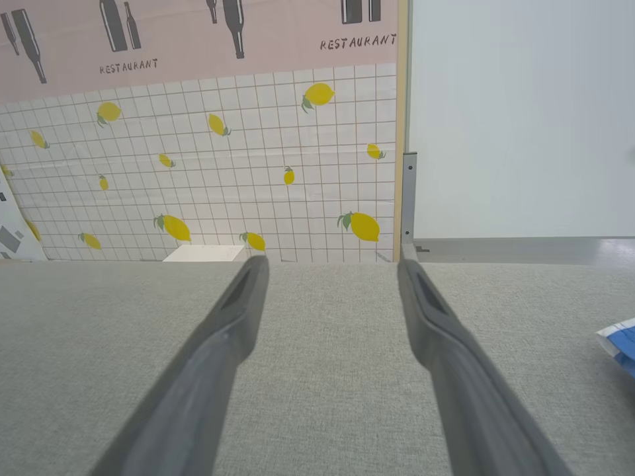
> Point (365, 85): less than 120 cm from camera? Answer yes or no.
Yes.
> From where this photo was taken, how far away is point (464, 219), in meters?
1.035 m.
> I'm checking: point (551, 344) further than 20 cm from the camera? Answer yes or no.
Yes.
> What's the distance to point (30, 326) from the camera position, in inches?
13.9 in.
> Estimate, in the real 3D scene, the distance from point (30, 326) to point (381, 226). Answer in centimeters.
75.4 cm.
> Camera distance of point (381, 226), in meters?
0.907 m.
